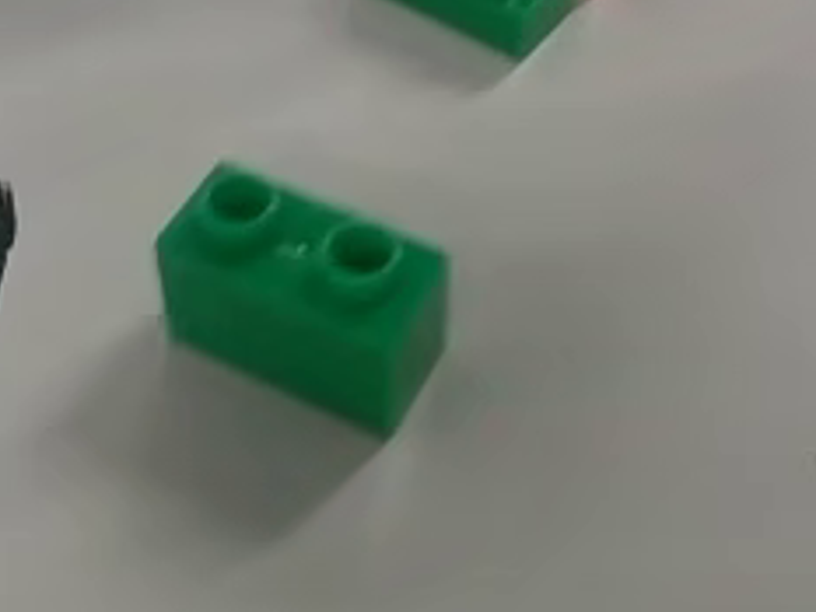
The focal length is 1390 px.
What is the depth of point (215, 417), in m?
0.173
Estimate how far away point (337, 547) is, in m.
0.161
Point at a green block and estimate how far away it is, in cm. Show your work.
Location: (306, 295)
Opposite edges: (166, 229), (435, 355)
Span in the image = √((435 - 166)² + (355 - 229)²) = 297 px
True span ≈ 3.6 cm
Depth = focal length × true span / span in the image = 1390 × 3.6 / 297 = 16.8 cm
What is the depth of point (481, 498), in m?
0.165
